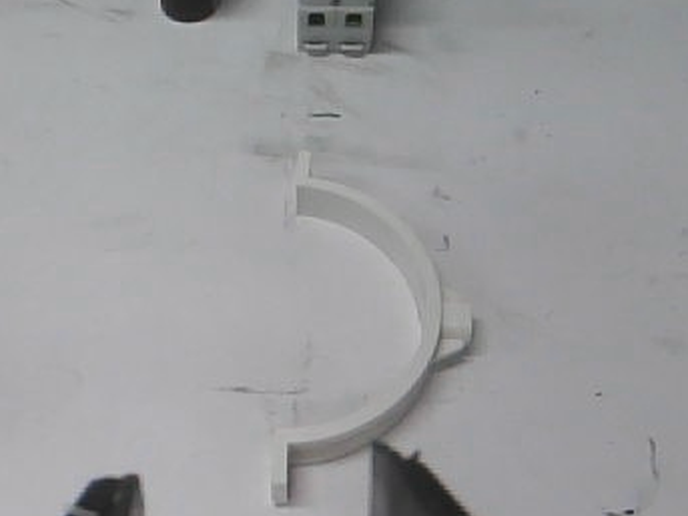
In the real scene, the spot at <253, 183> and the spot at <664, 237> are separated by seven inches, point to point.
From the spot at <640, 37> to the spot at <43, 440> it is thirteen inches.
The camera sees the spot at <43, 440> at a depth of fourteen inches.
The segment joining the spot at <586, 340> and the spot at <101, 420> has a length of eight inches.
